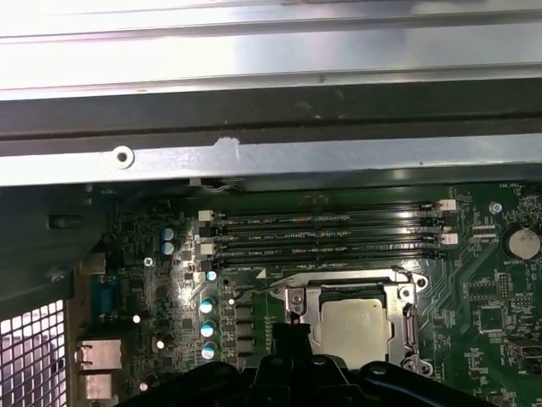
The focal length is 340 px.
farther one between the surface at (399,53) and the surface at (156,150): the surface at (399,53)
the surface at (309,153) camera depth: 2.9 in
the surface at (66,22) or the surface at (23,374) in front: the surface at (23,374)
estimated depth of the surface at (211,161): 2.9 in
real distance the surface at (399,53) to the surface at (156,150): 9.4 in
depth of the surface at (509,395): 8.6 in
